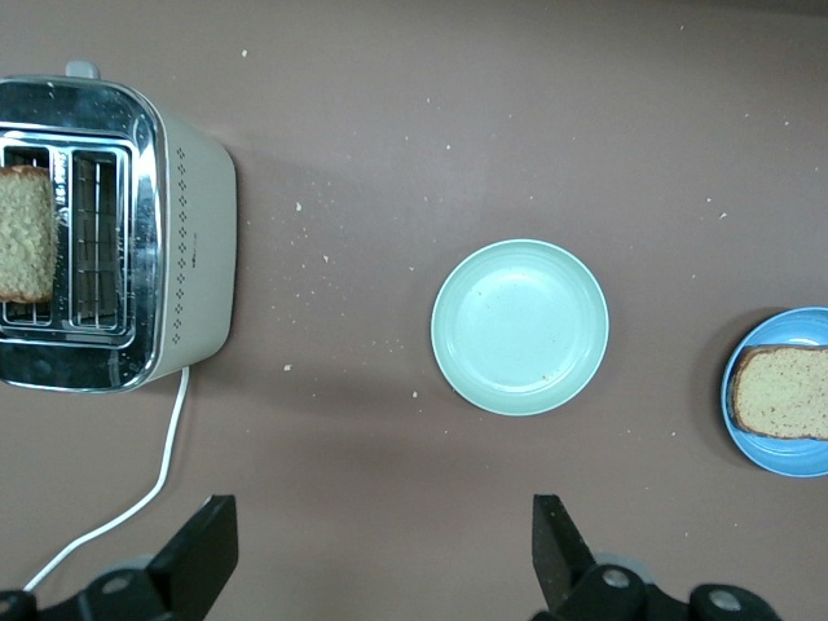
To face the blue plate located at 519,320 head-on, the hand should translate 0.125 m right and 0.022 m up.
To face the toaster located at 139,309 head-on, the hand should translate 0.211 m left and 0.047 m up.
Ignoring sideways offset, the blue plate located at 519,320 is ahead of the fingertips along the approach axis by 0.412 m.
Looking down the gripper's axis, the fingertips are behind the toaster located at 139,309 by 0.234 m.
